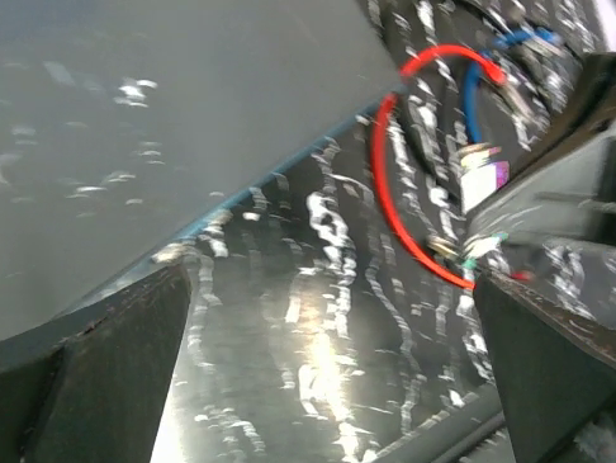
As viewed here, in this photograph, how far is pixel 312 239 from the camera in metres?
0.370

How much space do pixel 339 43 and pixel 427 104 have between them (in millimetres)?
139

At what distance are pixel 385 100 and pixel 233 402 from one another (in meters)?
0.271

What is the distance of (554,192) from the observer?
23.4 centimetres

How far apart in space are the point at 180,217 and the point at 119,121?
60mm

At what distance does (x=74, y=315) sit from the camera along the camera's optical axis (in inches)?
4.11

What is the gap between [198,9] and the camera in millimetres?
301

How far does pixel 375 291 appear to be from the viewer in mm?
393

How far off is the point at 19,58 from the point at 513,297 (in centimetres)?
25.1

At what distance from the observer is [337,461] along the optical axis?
352mm

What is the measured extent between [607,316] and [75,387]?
62.6cm

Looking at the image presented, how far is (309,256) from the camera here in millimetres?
366

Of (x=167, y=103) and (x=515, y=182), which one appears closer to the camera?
(x=515, y=182)

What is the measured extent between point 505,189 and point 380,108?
0.209m

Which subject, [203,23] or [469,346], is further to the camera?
[469,346]

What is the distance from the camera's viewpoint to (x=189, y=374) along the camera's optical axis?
0.309 m

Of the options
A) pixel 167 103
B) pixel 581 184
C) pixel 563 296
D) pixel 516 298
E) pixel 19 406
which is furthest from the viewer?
pixel 563 296

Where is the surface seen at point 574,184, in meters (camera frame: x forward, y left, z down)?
(0.233, -0.131, -0.023)

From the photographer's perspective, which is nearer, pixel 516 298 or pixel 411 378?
pixel 516 298

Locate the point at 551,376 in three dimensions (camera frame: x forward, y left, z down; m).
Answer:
(0.098, -0.050, 0.030)

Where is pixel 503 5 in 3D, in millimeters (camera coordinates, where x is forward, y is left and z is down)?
(555, -230, -265)

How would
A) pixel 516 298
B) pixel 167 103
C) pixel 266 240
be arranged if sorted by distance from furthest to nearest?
1. pixel 266 240
2. pixel 167 103
3. pixel 516 298

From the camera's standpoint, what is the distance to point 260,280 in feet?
1.124
